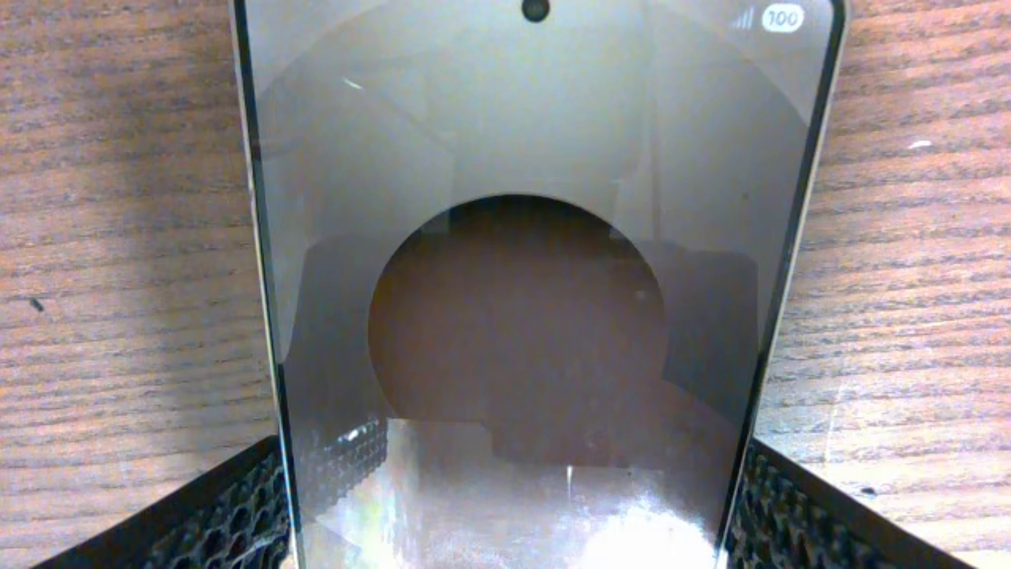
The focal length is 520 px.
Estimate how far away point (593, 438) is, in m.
0.094
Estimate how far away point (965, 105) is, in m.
0.076
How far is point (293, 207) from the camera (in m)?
0.080
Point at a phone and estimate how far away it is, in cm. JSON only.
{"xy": [531, 158], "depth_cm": 7.7}
